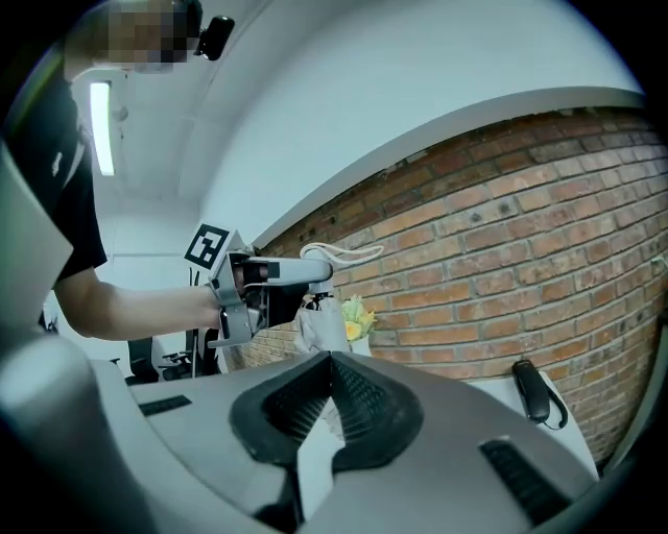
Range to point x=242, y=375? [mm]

64 millimetres from the camera.

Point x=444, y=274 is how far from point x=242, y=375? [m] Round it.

About 0.46 metres apart.

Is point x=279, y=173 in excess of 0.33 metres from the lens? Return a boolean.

True

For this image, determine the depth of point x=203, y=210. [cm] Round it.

Roughly 193 centimetres from the viewpoint.

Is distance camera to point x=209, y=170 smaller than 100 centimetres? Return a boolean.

False

